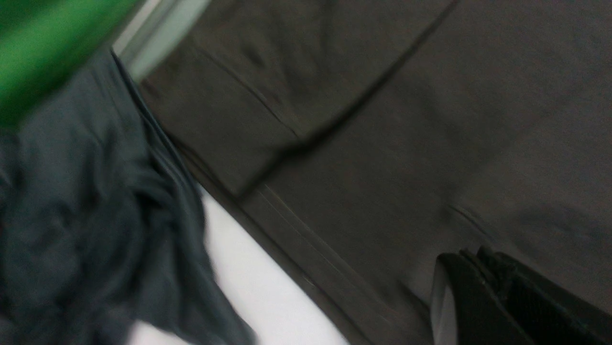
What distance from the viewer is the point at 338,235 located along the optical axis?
0.252 metres

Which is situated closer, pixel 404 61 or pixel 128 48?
pixel 404 61

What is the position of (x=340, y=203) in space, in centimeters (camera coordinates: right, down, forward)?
(2.0, 1.5, 25.4)

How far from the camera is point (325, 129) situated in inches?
10.22

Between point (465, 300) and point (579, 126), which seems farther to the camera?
point (579, 126)

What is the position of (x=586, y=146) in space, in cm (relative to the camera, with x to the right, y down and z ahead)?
(14.7, -1.7, 22.8)

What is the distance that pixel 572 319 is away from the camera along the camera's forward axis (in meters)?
0.087

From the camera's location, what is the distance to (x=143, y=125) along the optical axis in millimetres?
257

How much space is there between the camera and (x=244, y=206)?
0.267 metres

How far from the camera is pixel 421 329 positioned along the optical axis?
23.6 centimetres

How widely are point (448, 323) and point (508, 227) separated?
0.502 feet

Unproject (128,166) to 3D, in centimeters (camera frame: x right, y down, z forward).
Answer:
(-9.9, -0.7, 23.9)

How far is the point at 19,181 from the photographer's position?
0.239m

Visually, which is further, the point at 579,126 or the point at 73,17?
the point at 73,17

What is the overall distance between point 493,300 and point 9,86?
28.4cm

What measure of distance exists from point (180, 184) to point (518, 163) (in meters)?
0.191

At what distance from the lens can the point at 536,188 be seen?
0.231 m

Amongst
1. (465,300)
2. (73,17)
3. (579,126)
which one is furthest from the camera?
(73,17)

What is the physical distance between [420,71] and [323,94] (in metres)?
0.058

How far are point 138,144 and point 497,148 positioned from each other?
20.0 cm

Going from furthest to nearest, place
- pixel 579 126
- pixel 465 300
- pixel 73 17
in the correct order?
1. pixel 73 17
2. pixel 579 126
3. pixel 465 300

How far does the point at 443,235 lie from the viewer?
0.239 metres

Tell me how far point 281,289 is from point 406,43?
0.530ft
